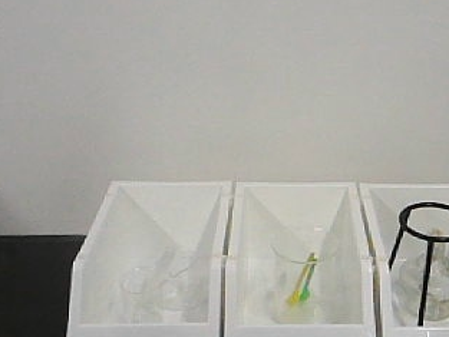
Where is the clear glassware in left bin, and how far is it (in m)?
(148, 291), 0.858 m
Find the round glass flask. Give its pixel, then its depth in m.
(442, 301), 0.839 m
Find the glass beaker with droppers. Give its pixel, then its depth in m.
(299, 260), 0.920 m
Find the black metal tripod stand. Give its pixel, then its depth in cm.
(403, 220), 89.9 cm
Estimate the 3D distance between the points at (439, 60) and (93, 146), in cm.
46.7
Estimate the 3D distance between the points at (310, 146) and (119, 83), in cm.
26.2
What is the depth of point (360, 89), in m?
0.917
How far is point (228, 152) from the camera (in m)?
0.954
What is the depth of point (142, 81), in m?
0.905
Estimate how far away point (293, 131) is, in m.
0.942
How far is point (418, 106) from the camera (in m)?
0.924
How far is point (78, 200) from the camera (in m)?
0.977
